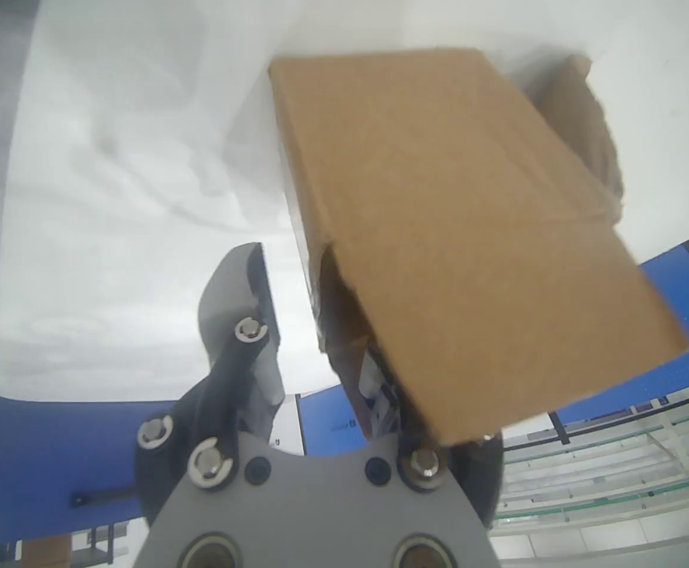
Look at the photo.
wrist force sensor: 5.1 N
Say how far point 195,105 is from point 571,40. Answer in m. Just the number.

0.152

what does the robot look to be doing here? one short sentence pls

It seems to be handling the open flap of a cardboard box.

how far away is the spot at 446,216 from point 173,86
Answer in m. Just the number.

0.101

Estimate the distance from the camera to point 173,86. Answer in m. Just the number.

0.088

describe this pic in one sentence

A two-fingered gripper is at a brown cardboard box with open flaps on a white surface, with blue panels and shelving in the background.

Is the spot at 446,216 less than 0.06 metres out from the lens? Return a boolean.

False

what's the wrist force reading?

5.1 N

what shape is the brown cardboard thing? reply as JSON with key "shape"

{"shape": "rectangular box"}

